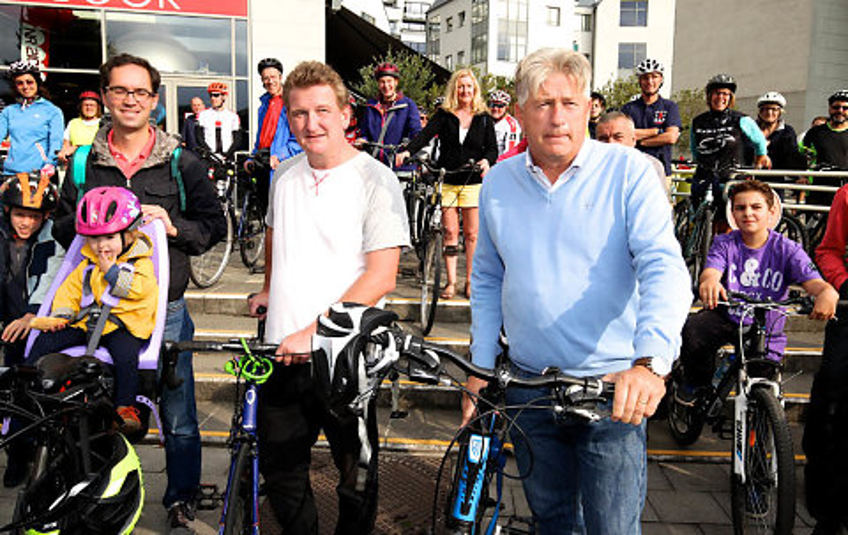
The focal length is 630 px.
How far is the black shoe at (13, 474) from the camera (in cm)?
374.6
